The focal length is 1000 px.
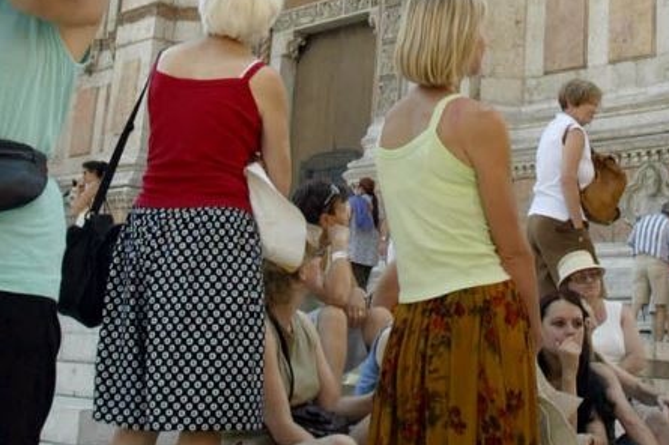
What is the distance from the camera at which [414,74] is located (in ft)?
8.76

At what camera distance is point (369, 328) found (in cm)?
475

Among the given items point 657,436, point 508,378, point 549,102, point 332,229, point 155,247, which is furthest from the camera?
point 549,102

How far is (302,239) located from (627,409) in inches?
67.2

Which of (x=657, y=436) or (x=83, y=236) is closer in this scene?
(x=83, y=236)

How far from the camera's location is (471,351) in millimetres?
2417

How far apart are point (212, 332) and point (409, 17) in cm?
108

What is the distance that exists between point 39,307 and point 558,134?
3681 mm

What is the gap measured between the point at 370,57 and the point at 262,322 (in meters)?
11.5

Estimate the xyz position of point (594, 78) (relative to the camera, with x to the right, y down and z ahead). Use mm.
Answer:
(2939, -1623, 11133)

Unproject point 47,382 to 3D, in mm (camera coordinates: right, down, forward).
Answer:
(-531, 298, 1924)

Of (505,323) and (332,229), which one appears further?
(332,229)

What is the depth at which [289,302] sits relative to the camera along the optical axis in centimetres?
363

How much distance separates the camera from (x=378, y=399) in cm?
255

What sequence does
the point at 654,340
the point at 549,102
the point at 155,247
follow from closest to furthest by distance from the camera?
the point at 155,247 < the point at 654,340 < the point at 549,102

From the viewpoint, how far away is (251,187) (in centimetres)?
311

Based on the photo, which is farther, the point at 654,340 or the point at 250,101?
the point at 654,340

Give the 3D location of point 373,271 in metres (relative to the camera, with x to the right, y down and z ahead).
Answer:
(0.40, 0.49, 10.09)

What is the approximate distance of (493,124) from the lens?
2.53 metres

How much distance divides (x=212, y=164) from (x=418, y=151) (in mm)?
760

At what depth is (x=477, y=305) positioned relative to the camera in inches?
96.8

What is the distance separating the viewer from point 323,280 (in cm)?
450

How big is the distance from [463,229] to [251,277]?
31.4 inches
